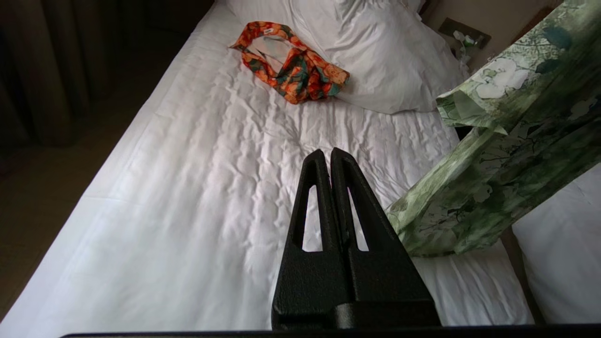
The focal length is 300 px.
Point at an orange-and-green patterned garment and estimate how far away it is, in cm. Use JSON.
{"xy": [293, 63], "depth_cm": 104.8}
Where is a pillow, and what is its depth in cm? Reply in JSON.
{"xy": [375, 51], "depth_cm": 110.2}
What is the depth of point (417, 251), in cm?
75.1
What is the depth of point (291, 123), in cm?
100.0
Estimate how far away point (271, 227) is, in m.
0.725
